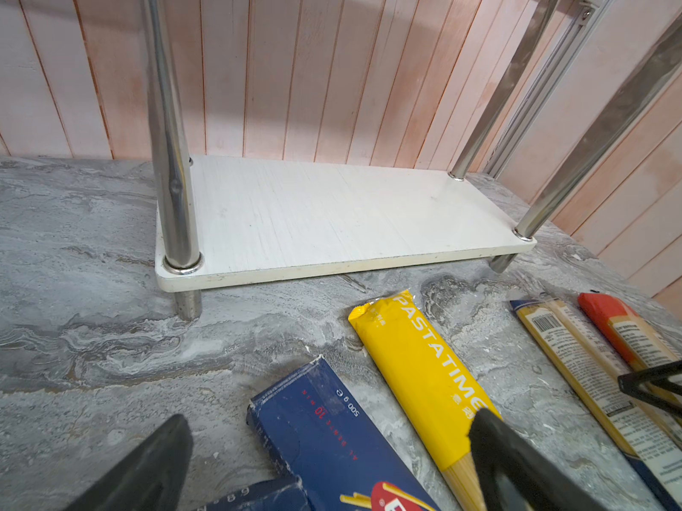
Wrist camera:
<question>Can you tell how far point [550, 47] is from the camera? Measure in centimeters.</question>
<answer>69.8 cm</answer>
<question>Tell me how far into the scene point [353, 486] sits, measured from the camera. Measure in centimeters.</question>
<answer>17.9 cm</answer>
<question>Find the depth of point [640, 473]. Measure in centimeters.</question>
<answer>29.0 cm</answer>
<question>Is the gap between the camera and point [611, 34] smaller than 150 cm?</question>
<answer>yep</answer>
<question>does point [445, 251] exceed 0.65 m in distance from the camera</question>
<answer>nope</answer>
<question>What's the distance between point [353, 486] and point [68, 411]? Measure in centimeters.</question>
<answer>20.7 cm</answer>
